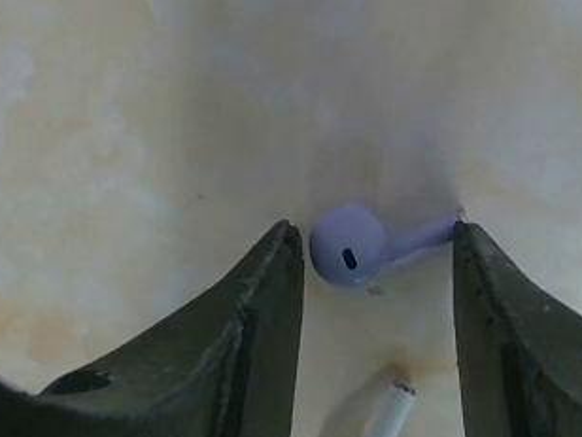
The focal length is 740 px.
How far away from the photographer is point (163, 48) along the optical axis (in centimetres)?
14.9

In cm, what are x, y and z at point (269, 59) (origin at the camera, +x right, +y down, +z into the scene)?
(-0.4, -3.2, 14.7)

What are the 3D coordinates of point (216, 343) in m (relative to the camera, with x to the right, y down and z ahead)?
(-0.009, 0.015, 0.091)

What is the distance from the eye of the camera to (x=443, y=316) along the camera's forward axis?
15.7 centimetres

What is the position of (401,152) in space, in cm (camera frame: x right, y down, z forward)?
(2.3, -1.3, 14.8)

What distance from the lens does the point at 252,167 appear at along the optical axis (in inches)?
6.04

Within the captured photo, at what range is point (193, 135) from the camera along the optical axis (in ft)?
0.502

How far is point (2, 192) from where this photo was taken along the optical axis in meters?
0.162

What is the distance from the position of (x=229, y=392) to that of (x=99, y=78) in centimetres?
9.0

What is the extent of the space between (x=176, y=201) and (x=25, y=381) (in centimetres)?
5.5

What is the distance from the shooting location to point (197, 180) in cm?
15.6

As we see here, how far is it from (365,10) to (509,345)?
0.079 meters

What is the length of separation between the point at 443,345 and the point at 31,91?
0.330 feet

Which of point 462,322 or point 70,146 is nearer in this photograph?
point 462,322

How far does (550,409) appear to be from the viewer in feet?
0.215

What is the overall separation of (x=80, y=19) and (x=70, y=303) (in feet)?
0.199

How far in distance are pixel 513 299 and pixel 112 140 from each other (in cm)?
9.1

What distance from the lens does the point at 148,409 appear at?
64 mm

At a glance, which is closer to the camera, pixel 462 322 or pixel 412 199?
pixel 462 322

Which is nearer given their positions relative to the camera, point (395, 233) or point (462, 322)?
point (462, 322)

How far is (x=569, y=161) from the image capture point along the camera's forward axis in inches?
5.67
